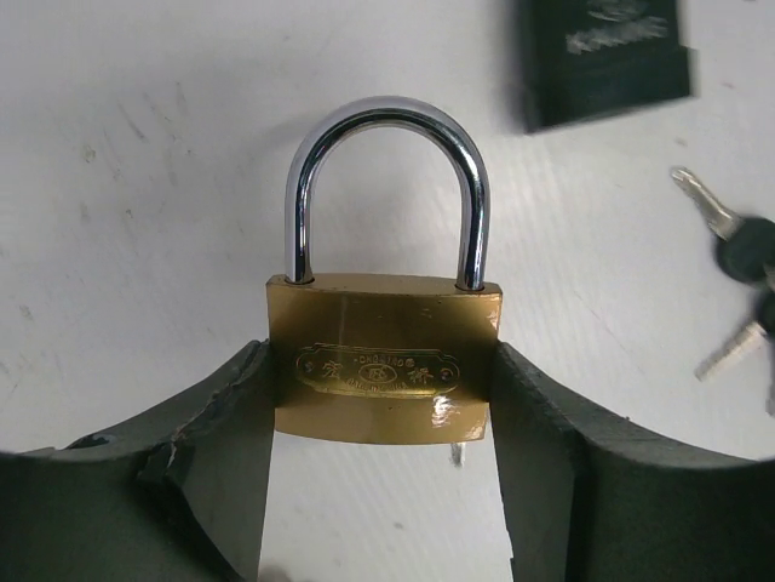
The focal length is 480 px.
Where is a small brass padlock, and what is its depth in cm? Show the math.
Location: (383, 357)
Edges: (384, 97), (384, 443)
Size in the image = 443 - 97 = 346 px
Real size ≈ 9.7 cm
Depth = focal length × real size / size in the image = 480 × 9.7 / 346 = 13.5 cm
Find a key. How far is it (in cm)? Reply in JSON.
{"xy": [746, 237], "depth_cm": 19.6}
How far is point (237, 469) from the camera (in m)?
0.10
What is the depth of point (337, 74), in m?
0.17
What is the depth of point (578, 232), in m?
0.20
